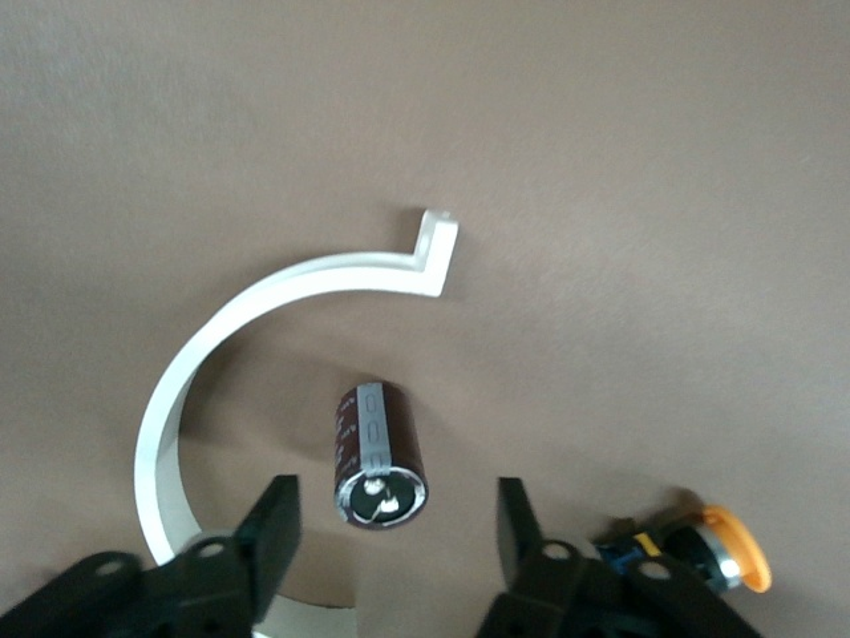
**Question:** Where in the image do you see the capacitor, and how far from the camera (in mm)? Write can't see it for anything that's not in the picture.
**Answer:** (379, 453), 153 millimeters

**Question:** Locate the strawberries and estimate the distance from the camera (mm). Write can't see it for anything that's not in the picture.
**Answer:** can't see it

